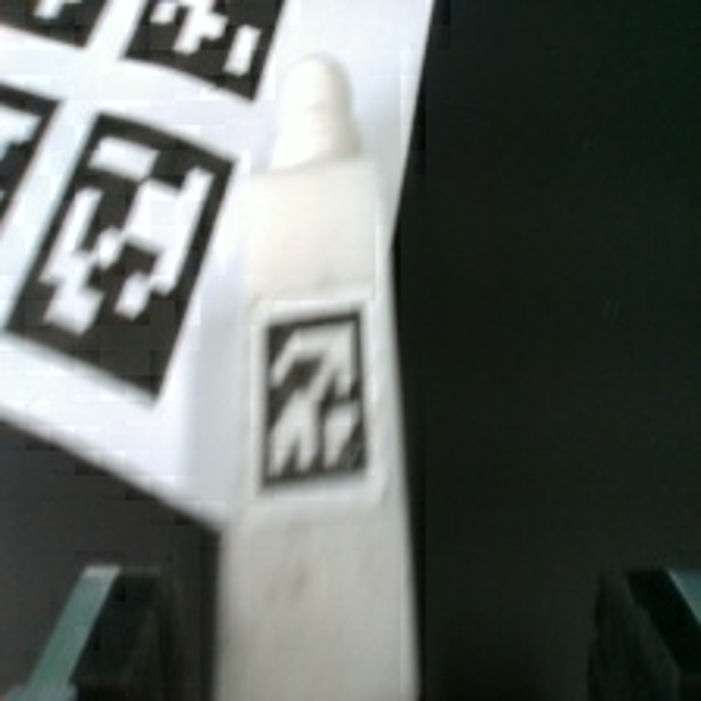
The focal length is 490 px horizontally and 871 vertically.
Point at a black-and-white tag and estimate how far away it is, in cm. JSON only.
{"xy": [111, 283], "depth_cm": 13.8}
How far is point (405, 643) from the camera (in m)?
0.08
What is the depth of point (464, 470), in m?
0.12
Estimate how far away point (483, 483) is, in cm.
11.7
